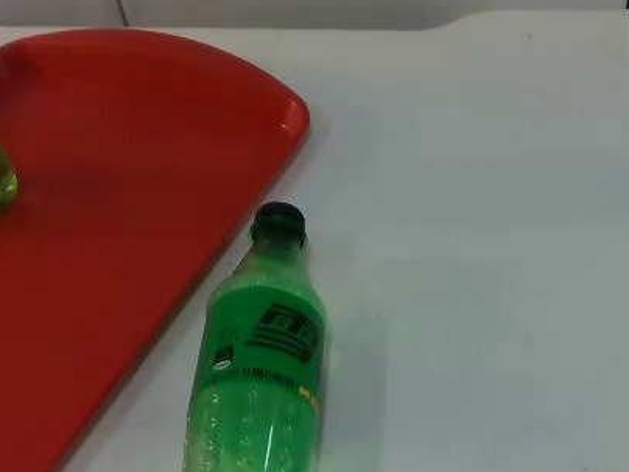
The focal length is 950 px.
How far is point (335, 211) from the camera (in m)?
0.593
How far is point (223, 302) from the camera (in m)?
0.470
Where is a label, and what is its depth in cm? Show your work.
Position in the image: (263, 335)
Edge pixels: (205, 336), (321, 353)
Apparent size = sqrt((321 - 205)^2 + (353 - 336)^2) = 117 px
True size ≈ 5.6 cm
Distance = focal length * true size / apparent size = 950 * 5.6 / 117 = 45.5 cm
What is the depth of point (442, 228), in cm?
57.8
